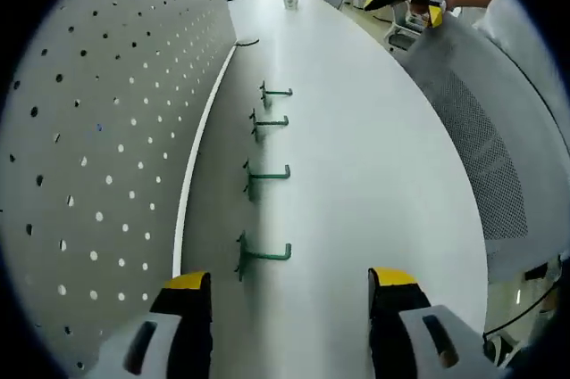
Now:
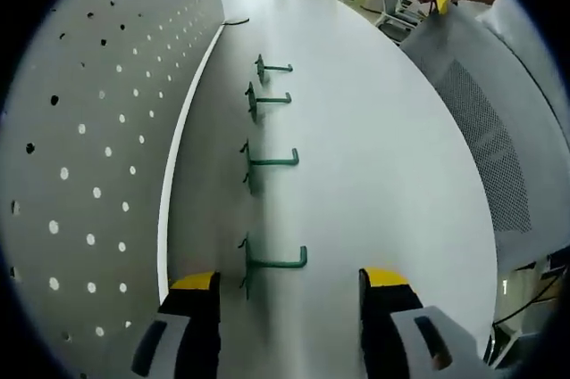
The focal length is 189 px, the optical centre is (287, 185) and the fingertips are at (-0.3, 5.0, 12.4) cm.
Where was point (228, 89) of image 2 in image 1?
[237, 112]
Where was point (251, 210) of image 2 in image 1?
[250, 215]
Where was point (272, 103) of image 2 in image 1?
[272, 126]
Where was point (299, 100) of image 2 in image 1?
[299, 119]
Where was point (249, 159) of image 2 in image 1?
[249, 173]
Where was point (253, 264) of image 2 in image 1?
[247, 255]
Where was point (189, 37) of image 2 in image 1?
[202, 63]
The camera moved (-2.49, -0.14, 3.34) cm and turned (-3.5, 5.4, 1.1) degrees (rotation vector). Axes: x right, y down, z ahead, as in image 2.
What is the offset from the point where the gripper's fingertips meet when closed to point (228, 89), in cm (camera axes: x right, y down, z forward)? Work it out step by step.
Match in image 1: (237, 112)
Lens distortion: too large to triangulate
Depth by eye ≈ 19.0 cm
Right of the camera ≈ -6.9 cm
Down from the camera ≈ -11.0 cm
Offset = (right, down, depth) - fingertips = (-6.9, -11.0, 19.0) - (-0.3, 5.0, 12.4) = (-6.6, -16.0, 6.6) cm
Is that point where the fingertips would close? no
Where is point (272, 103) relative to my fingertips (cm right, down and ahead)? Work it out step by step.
Match in image 1: (272, 126)
Lens distortion: small
With the camera's turn undone = (272, 126) rotated by (3.5, -5.4, -1.1) degrees = (252, 113)
Disparity in x = 252 - 272 = -20 px
Pixels from centre = 252 - 287 = -35 px
Depth = (focal length × move right - pixels from centre × move ahead) / disparity = (189 × (-2.49) - (-35) × 3.34) / (-20) = (-470.61 - (-116.9)) / (-20) = -353.71 / (-20) = 17.7 cm
Right of the camera ≈ -1.5 cm
Down from the camera ≈ -8.2 cm
Offset = (right, down, depth) - fingertips = (-1.5, -8.2, 17.7) - (-0.3, 5.0, 12.4) = (-1.2, -13.2, 5.3) cm
Is that point where the fingertips would close? no
